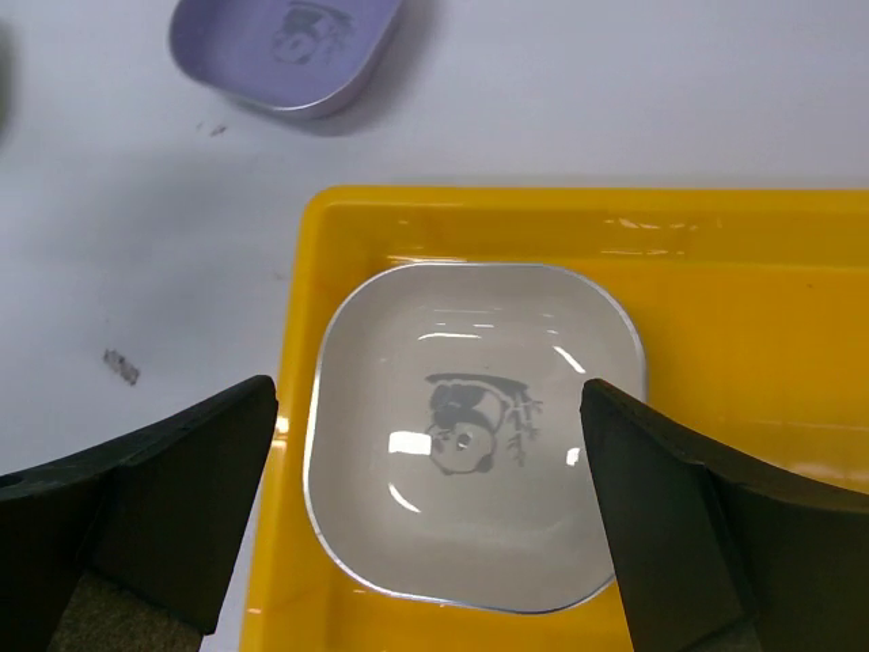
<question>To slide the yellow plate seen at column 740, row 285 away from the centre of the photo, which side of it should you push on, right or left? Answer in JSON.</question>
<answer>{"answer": "left"}</answer>
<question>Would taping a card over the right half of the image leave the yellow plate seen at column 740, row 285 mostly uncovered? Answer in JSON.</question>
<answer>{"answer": "no"}</answer>
